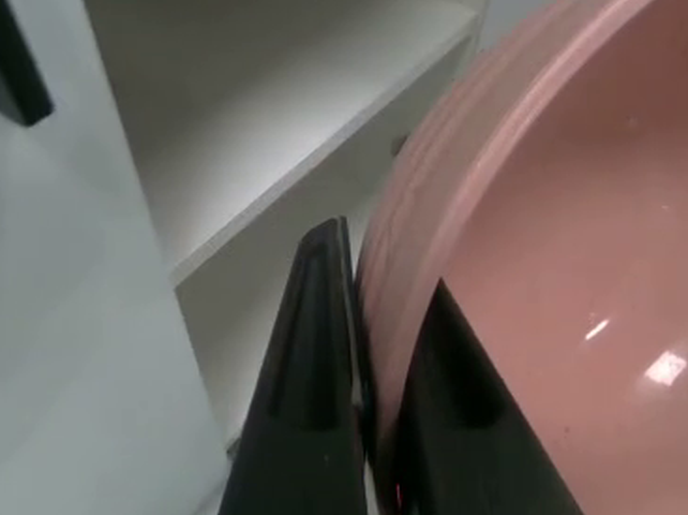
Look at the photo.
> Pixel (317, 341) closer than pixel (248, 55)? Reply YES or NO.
YES
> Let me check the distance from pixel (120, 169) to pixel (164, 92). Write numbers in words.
two hundred twenty-one millimetres
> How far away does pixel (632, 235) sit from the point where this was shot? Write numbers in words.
one hundred fifty-five millimetres
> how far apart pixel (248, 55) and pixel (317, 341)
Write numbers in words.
four hundred thirty-eight millimetres
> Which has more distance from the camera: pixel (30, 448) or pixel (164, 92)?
pixel (164, 92)
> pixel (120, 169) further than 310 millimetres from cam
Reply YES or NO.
NO
